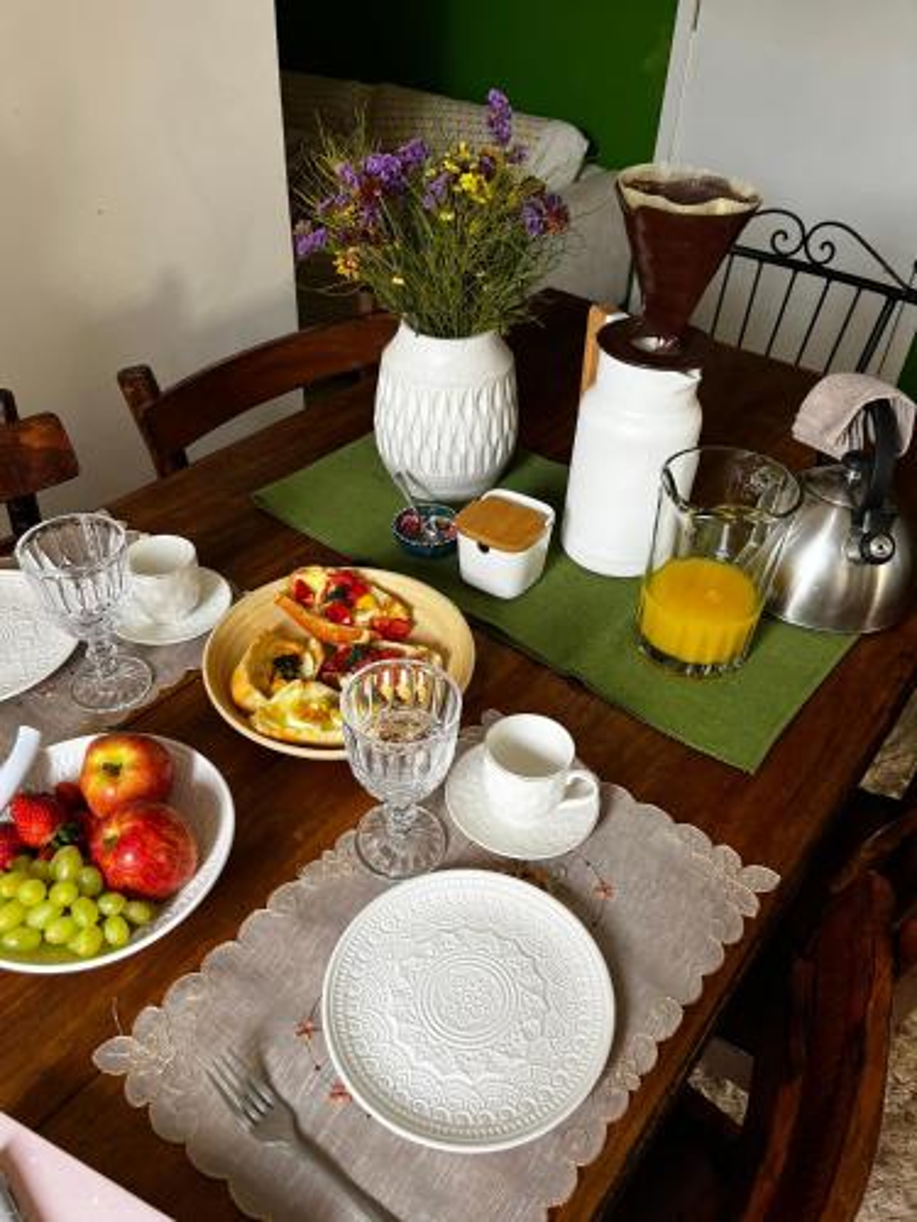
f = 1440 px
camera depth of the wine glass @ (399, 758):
103cm
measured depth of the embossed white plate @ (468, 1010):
99cm
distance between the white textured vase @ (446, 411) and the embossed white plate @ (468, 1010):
59cm
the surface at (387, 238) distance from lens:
130cm
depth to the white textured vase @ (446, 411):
136cm
